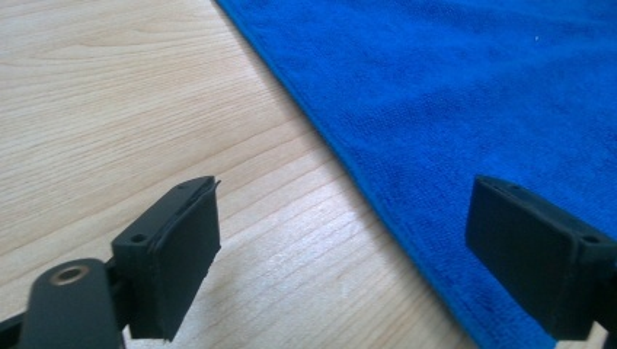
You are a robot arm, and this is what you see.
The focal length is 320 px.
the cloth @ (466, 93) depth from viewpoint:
180 mm
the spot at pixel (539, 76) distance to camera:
198 mm
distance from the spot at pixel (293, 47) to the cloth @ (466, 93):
104 mm
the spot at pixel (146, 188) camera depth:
133 mm
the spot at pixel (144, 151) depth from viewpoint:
142 mm
